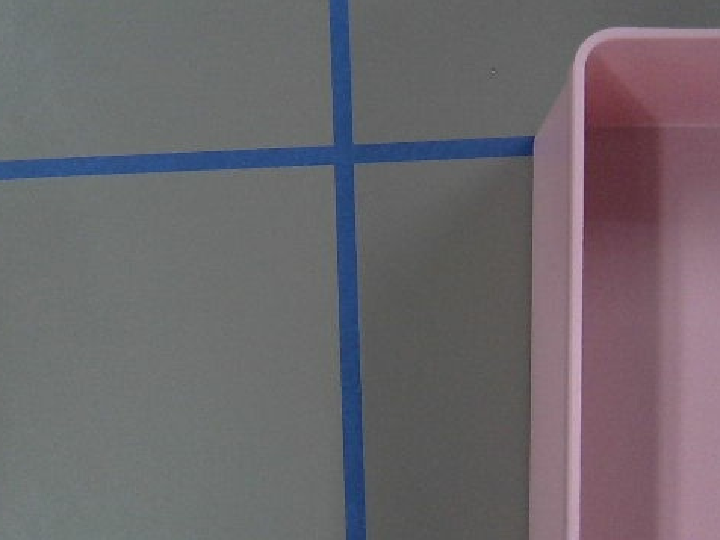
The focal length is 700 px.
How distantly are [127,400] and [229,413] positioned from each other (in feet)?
0.172

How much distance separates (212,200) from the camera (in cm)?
35.4

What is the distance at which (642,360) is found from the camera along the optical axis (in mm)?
351

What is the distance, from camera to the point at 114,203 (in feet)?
1.159

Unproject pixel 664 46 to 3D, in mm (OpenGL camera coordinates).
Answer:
(111, 82, -265)

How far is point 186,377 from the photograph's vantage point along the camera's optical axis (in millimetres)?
352

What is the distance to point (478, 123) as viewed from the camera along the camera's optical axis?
1.167 feet

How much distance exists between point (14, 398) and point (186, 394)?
0.090 meters

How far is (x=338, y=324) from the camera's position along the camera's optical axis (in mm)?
353

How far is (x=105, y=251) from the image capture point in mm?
353

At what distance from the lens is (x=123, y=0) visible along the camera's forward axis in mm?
355

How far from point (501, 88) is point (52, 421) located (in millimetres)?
283

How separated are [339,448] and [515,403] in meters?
0.090

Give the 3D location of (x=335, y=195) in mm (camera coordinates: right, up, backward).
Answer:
(-13, 37, -354)

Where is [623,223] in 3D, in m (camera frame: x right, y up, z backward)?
(0.129, 0.023, -0.353)

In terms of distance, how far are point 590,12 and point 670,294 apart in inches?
5.68

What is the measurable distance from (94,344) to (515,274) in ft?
0.705

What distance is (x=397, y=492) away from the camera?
35.2 cm
